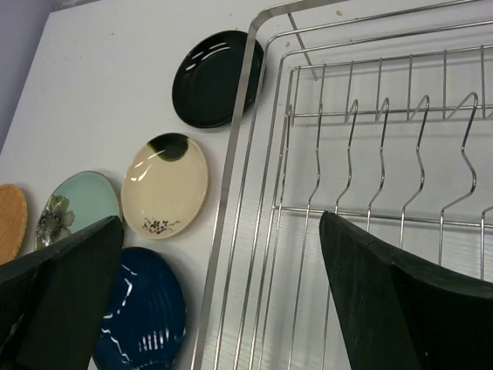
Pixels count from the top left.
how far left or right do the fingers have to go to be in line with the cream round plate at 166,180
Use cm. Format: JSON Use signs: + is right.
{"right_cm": -8.9}
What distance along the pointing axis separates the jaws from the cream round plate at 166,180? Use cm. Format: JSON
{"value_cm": 23.3}
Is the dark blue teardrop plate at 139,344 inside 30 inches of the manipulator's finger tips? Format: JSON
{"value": true}
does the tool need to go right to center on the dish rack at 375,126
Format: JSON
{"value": true}
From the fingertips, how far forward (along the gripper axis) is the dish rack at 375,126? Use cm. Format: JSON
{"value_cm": 19.8}
